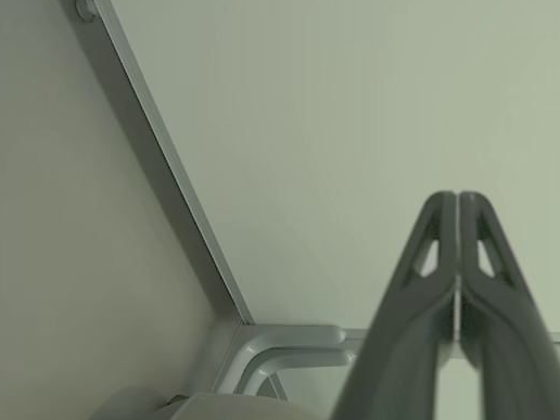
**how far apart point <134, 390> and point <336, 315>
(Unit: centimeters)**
30

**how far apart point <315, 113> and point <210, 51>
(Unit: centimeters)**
14

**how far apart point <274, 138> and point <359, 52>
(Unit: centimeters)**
17

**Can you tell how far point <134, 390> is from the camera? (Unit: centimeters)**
83

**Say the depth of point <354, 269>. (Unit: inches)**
32

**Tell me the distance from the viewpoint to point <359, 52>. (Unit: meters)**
0.59

